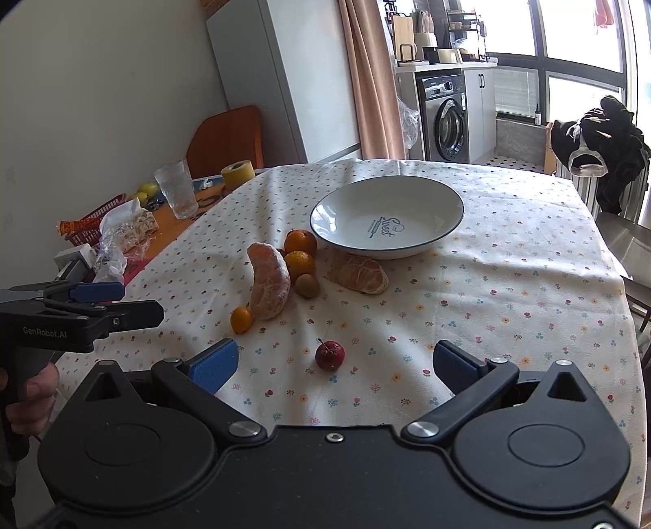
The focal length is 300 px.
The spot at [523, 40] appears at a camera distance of 1654 mm.
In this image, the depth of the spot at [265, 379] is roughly 263 mm.
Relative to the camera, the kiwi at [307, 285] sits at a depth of 331 mm.
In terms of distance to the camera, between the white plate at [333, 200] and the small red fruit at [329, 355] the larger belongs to the white plate.
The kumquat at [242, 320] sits 309 mm from the camera.
